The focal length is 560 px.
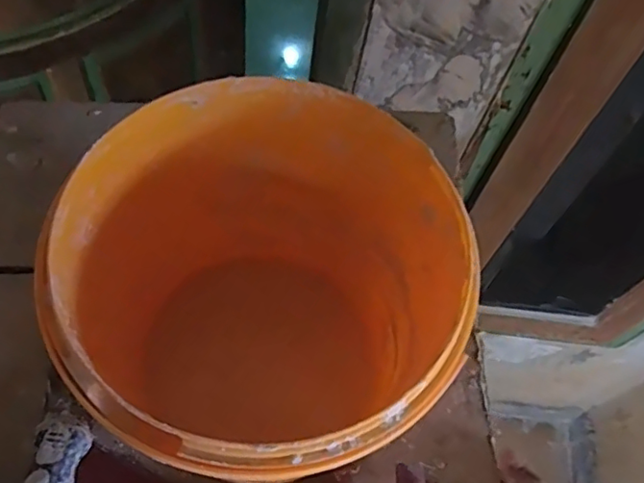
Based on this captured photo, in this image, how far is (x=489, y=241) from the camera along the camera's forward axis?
0.837m

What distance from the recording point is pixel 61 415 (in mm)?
303

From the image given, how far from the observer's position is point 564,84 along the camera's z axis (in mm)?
614

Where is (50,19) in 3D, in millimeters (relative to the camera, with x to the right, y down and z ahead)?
(-457, -363, 968)

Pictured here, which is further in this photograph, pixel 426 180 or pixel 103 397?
pixel 426 180

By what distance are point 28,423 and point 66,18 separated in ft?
2.856

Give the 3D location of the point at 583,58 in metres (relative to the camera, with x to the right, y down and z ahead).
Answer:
(0.247, -0.168, 0.589)

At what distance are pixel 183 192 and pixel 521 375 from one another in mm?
1172

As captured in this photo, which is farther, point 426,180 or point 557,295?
point 557,295

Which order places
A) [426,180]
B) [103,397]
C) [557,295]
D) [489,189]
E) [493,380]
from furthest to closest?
[493,380] > [557,295] > [489,189] > [426,180] > [103,397]

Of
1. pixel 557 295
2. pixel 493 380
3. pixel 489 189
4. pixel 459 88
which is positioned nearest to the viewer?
pixel 459 88

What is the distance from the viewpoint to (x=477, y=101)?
646 mm

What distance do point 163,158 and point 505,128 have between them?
50.2 cm

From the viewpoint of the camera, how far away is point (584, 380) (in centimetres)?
125.3

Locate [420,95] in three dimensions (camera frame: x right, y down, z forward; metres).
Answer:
(0.103, -0.151, 0.644)

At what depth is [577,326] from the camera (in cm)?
102.2

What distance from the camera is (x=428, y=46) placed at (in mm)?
594

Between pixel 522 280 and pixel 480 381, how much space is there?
61.6cm

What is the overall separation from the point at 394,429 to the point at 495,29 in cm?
48.5

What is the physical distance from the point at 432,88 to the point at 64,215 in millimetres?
497

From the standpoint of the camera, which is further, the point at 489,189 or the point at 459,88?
the point at 489,189

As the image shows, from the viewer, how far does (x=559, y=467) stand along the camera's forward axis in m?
1.390

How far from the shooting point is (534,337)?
1.096 metres
